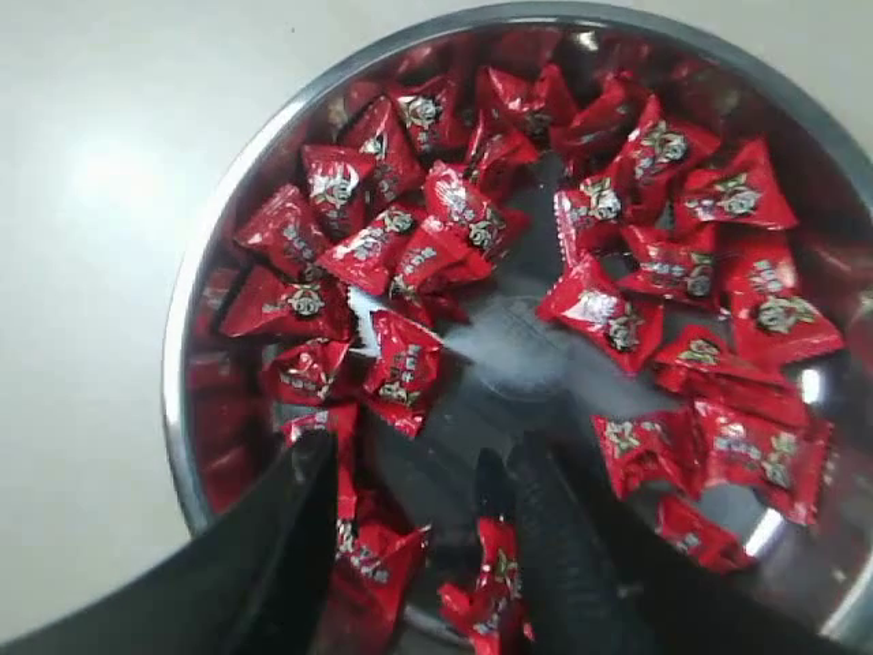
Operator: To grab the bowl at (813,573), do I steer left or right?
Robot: right
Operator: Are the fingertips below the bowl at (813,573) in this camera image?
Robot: no
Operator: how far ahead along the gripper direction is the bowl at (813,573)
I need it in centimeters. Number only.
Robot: 4.3
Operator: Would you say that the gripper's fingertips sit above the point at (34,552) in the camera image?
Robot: yes
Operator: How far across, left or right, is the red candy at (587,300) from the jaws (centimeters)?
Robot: 5.2 to the right
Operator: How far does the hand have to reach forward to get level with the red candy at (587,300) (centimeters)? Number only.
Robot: 10.7
